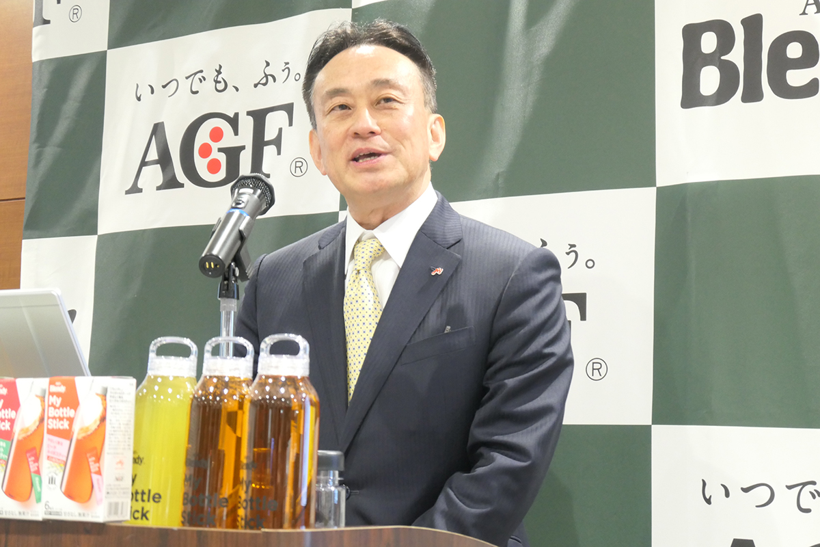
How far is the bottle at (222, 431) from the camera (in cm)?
150.7
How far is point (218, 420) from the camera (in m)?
1.469
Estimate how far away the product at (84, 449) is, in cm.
149.8
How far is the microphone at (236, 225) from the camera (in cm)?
176.7
